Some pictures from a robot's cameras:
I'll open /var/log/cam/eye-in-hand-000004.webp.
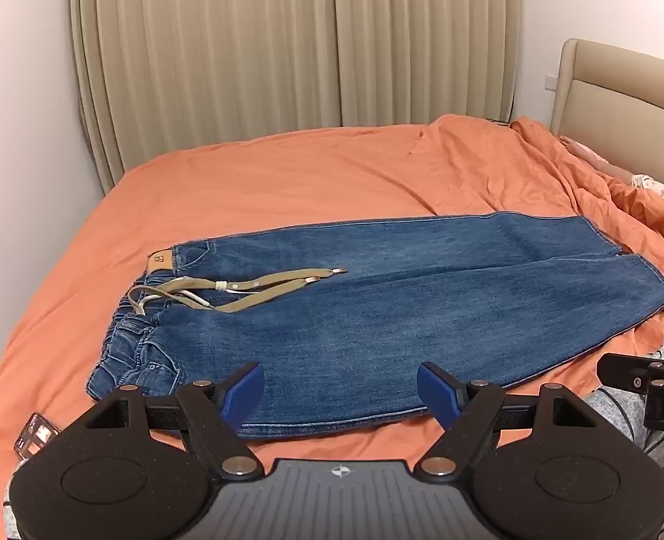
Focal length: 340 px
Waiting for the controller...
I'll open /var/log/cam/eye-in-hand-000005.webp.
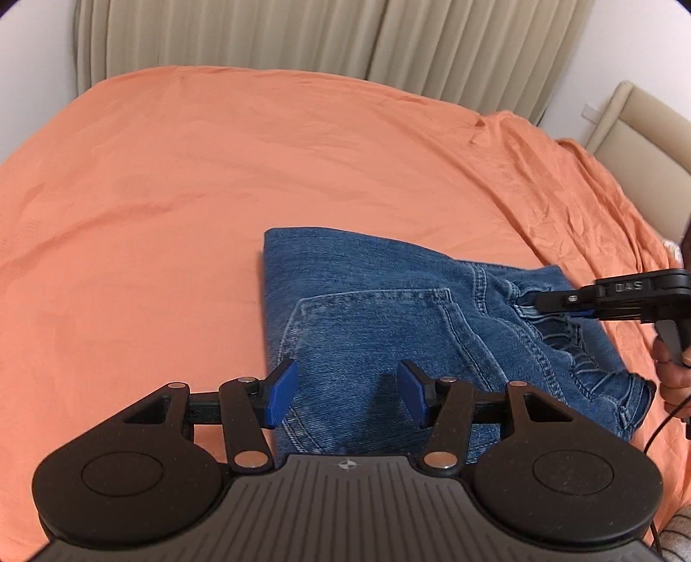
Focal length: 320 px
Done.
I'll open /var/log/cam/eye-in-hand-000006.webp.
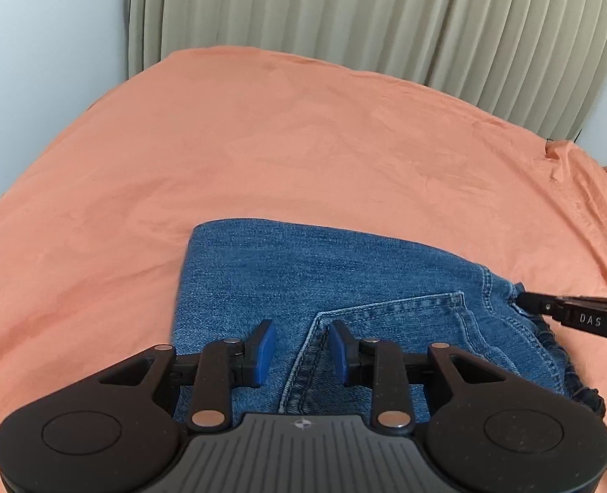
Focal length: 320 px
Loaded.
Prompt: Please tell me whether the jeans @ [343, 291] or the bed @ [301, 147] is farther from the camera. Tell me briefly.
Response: Probably the bed.

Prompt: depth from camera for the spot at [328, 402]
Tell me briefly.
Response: Maybe 0.127 m.

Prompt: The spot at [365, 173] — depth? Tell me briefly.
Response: 0.334 m, roughly.

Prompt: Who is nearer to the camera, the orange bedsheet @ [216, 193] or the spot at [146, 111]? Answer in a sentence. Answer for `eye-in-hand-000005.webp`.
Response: That's the orange bedsheet @ [216, 193].

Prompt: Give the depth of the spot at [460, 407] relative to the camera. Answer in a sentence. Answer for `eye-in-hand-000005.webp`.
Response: It's roughly 0.082 m from the lens.

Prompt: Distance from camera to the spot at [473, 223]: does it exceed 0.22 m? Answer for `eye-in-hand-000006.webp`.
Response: yes

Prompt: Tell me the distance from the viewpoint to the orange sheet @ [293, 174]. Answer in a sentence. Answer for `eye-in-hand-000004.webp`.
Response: The orange sheet @ [293, 174] sits about 0.837 m away.

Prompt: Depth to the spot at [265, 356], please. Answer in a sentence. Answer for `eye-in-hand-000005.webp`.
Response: Its depth is about 0.199 m.

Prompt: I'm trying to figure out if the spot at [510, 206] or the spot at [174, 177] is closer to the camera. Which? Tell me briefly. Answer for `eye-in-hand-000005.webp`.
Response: The spot at [174, 177], by the look of it.

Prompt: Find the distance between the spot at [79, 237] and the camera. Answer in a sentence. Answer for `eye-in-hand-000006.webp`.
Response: Its depth is about 0.176 m.

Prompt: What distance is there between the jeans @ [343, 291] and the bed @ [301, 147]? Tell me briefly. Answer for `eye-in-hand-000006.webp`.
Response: 0.218 m

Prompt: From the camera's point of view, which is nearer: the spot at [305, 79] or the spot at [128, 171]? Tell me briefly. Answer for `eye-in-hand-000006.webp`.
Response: Going with the spot at [128, 171].

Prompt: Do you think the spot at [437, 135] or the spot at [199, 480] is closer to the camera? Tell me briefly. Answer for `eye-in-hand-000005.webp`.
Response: The spot at [199, 480], it seems.

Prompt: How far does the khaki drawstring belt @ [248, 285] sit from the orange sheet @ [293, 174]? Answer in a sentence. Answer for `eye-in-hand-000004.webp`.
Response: My estimate is 0.440 m.

